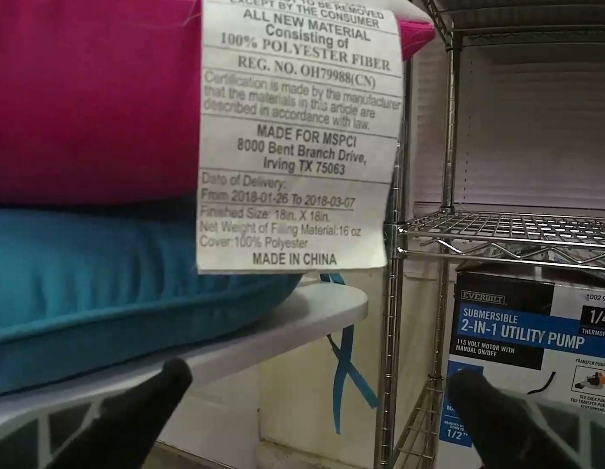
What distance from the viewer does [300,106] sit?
0.136 metres

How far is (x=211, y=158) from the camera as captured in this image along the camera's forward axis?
0.426ft

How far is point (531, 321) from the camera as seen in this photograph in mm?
466

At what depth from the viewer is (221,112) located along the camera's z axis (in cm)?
12.9

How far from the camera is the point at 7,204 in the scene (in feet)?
0.638

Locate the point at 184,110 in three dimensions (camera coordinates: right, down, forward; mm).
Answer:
(-46, -49, 167)

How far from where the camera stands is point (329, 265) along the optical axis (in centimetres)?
14.7

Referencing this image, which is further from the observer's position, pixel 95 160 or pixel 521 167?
pixel 521 167

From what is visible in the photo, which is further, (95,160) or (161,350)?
(161,350)

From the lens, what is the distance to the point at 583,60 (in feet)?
2.819

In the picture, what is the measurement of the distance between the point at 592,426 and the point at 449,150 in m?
0.850

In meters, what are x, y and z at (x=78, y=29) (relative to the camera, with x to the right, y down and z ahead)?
(-0.077, -0.071, 0.140)

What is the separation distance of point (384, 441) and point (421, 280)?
59.3cm

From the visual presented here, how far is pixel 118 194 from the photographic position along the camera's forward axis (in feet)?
0.674

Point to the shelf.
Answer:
(544, 241)

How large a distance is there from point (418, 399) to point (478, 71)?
0.798 metres

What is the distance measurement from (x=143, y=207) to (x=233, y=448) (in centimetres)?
134.1

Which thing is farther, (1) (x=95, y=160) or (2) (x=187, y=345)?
(2) (x=187, y=345)
